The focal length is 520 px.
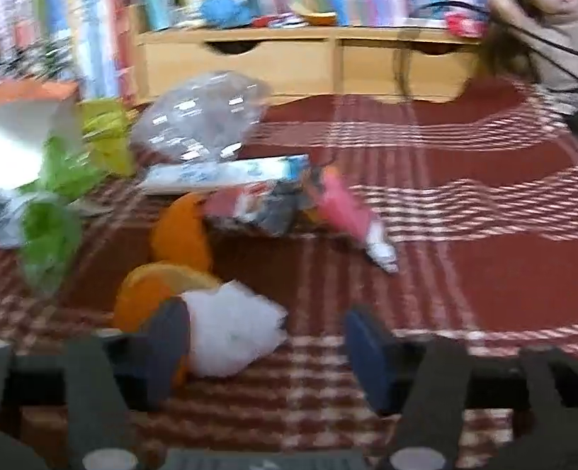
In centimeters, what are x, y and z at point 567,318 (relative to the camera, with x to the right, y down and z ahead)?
(13.5, 4.3, 22.9)

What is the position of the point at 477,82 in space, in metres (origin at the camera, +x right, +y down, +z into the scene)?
(0.208, -0.162, 0.535)

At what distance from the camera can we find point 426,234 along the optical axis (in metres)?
0.311

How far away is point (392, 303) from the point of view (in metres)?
0.251

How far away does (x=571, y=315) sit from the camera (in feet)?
0.755

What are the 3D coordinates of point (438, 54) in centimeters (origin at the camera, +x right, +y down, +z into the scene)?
(18.0, -21.0, 58.6)

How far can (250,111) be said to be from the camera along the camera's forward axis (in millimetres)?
410

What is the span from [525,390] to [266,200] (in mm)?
222

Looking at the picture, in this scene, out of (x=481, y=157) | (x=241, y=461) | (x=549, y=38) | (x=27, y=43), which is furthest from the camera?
(x=27, y=43)

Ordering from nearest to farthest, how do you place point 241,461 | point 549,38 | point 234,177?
point 241,461, point 234,177, point 549,38

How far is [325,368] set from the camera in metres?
0.215

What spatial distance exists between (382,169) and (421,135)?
0.330ft

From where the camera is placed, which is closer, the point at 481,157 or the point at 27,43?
the point at 481,157

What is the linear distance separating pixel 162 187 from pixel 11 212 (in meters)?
0.110

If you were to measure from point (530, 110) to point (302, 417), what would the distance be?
40.0cm

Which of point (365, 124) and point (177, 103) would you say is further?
point (365, 124)

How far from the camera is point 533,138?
434 mm

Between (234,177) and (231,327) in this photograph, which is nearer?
(231,327)

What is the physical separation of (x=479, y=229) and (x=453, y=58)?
1.154ft

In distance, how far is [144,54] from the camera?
0.620 metres

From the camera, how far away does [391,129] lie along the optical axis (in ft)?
1.615

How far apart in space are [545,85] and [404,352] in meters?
0.508

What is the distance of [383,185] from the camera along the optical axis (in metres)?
0.378
